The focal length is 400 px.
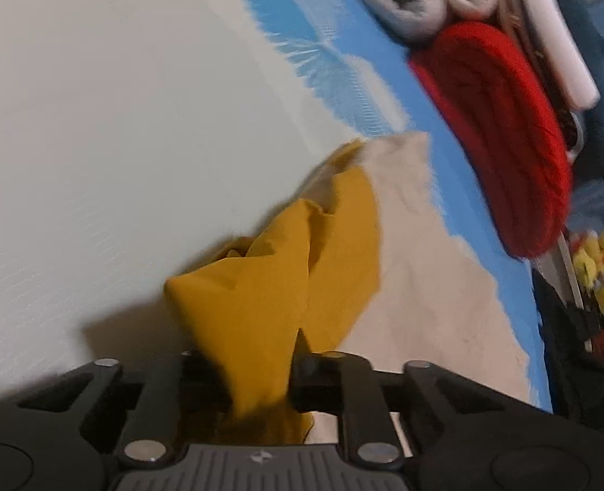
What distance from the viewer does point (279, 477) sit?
0.055m

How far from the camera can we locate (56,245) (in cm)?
15.8

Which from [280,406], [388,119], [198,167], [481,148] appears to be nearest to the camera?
[280,406]

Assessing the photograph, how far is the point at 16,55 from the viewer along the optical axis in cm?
16.3

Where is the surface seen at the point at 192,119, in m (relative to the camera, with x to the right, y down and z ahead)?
(-0.074, -0.086, 0.253)

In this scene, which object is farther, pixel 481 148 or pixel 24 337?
pixel 481 148

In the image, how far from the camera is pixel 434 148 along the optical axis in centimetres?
69.7

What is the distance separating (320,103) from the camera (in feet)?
1.333

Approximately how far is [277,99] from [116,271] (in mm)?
231

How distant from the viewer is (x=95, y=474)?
4.9 centimetres

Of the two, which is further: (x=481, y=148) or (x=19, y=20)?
(x=481, y=148)

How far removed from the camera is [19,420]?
56 mm

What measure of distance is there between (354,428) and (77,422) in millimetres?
53

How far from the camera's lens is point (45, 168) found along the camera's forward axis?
0.164 m

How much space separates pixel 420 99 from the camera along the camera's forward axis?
0.767 metres

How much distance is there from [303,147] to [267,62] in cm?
9.6

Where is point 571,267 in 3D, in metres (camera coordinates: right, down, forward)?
(1.085, 0.090, 1.326)

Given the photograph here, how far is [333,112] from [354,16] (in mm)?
372

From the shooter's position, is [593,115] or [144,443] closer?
[144,443]

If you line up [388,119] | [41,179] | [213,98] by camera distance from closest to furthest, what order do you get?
[41,179] < [213,98] < [388,119]

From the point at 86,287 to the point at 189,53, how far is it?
0.668 feet

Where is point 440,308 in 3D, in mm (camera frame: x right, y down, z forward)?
(99, 45, 270)

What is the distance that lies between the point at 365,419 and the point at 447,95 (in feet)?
2.960
